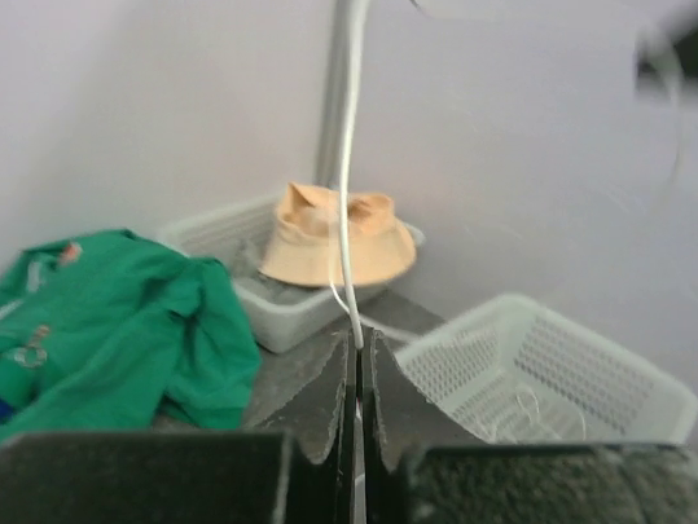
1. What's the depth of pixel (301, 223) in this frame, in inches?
29.7
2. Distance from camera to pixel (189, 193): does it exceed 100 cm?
No
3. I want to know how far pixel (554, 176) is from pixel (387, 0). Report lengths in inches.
14.4
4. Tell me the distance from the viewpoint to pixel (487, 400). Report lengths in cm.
64.8
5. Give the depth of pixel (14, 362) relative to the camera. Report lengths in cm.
47.9
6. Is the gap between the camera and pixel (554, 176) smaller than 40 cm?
No
